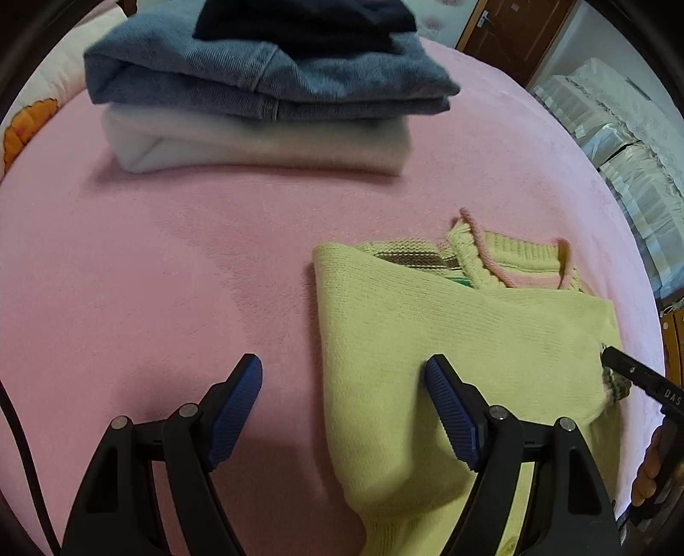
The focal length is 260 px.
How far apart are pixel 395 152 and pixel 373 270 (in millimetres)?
103

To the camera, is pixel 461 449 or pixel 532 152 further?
pixel 532 152

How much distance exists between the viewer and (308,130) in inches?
5.94

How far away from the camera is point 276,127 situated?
147mm

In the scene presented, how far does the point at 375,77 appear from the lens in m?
0.115

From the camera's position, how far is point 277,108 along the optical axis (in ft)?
0.440

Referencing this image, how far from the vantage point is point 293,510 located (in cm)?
8.7

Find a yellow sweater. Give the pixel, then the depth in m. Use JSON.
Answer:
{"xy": [449, 337], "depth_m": 0.122}

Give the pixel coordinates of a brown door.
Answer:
(508,30)

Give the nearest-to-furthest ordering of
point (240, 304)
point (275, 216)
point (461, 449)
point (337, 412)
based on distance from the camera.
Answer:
point (461, 449), point (337, 412), point (240, 304), point (275, 216)

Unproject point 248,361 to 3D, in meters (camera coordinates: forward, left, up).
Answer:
(0.100, 0.038, -0.029)

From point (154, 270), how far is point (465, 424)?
0.165 meters

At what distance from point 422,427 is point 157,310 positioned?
142 millimetres

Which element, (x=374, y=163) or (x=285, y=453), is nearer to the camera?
(x=285, y=453)

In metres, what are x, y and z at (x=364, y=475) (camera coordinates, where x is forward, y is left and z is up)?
(0.089, -0.010, -0.077)

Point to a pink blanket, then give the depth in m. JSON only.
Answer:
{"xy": [170, 265], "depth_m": 0.126}

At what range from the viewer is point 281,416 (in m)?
0.108

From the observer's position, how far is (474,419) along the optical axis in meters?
0.067

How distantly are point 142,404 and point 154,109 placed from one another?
0.596 feet

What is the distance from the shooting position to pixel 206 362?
0.111 meters
